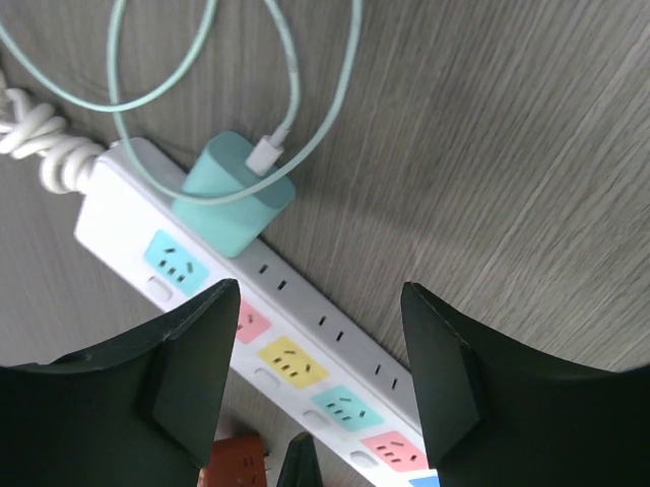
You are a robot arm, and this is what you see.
The distance from the camera to pixel (x=608, y=151) is 133 mm.
The estimated depth of pixel (x=584, y=356) from the camera is 182 mm.
The distance from the camera to pixel (x=383, y=353) is 226 mm.
Weighing pixel (x=624, y=76) against pixel (x=81, y=170) for camera distance, the nearer is pixel (x=624, y=76).
Pixel (x=320, y=187) and pixel (x=624, y=76) sit about 117 mm from each other.
distance from pixel (x=584, y=356) to pixel (x=373, y=119) is roughly 146 mm
From the lens, pixel (x=320, y=187) is about 186 mm away.
